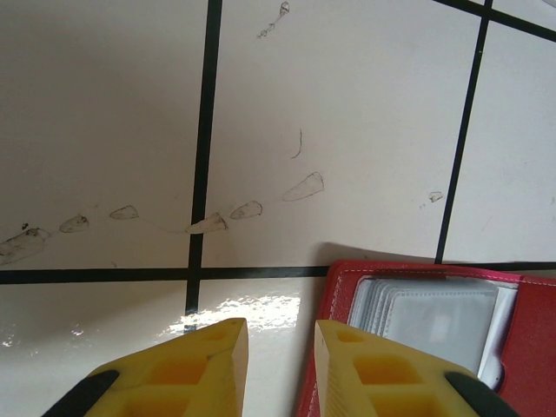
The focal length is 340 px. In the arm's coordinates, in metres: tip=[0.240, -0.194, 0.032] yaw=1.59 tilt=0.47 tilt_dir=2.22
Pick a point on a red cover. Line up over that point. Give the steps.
Red cover: pixel (527, 388)
Going straight down, the gripper lands at: (253, 298)
Error right in the image ≈ 0.139 m
Error up in the image ≈ -0.069 m
Image right, in the arm's axes = (cos(yaw), sin(yaw)) = (cos(1.59), sin(1.59)) = (-0.019, 1.000)
Image up, in the arm's axes = (-sin(yaw), cos(yaw)) = (-1.000, -0.019)
Move = error right * image right + error up * image up = 0.139 * (-0.019, 1.000) + (-0.069) * (-1.000, -0.019) = (0.066, 0.140) m
Target = tip + move = (0.240, -0.194) + (0.066, 0.140) = (0.306, -0.054) m
Length of the move = sqrt(0.066^2 + 0.140^2) = 0.155 m
Lined up before the move (within 0.02 m)? 0.155 >= 0.02, so no
